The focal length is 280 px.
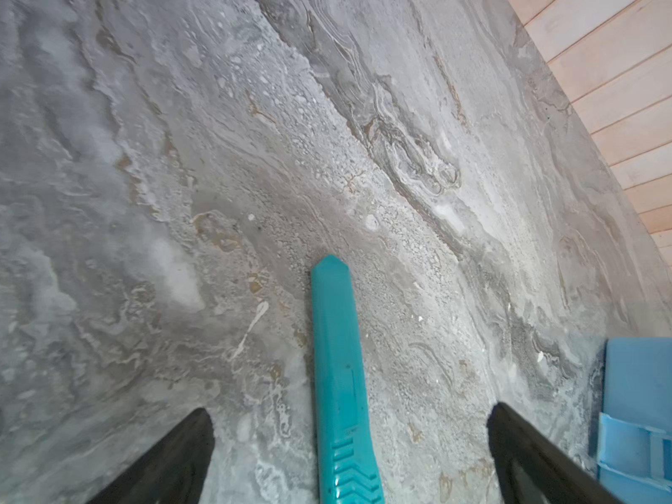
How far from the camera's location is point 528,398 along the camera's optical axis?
239 millimetres

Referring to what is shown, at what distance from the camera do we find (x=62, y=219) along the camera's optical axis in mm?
115

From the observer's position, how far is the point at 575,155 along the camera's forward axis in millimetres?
386

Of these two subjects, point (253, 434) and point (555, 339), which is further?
point (555, 339)

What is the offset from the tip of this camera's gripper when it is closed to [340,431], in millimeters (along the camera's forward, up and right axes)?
(45, -30, -1)

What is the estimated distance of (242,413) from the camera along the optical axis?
0.131 m

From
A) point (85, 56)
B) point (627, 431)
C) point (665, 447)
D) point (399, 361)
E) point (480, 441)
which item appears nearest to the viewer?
point (85, 56)

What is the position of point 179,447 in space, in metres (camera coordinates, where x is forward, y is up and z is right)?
(0.077, -0.049, -0.042)

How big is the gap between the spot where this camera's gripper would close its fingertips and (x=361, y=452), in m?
0.064

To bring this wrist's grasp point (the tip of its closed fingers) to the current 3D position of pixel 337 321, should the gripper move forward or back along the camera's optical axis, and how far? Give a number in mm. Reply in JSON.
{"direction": "forward", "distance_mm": 59}

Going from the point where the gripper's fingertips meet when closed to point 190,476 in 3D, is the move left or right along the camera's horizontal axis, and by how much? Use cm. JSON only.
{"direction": "left", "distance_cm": 4.6}

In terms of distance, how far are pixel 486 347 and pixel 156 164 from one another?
0.249 metres

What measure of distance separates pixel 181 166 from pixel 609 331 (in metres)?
0.497

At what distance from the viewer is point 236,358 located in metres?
0.134

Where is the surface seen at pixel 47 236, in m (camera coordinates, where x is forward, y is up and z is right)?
(0.112, 0.006, -0.108)

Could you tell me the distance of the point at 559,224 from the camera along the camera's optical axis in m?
0.326

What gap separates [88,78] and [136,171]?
4.0 centimetres

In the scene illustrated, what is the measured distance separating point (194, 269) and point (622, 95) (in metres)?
0.612

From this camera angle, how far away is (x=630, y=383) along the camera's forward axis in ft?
0.955

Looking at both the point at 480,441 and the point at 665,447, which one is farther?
the point at 665,447

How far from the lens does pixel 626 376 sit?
29.7cm

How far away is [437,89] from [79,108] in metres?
0.246

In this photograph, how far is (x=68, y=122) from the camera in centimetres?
12.1

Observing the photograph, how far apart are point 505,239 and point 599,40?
347mm

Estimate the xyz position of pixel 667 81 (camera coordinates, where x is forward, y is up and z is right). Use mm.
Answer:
(378, 224, 466)

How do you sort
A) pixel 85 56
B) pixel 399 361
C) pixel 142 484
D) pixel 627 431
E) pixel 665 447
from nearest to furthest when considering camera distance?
pixel 142 484 < pixel 85 56 < pixel 399 361 < pixel 665 447 < pixel 627 431

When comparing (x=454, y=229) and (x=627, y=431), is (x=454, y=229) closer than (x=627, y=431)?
Yes
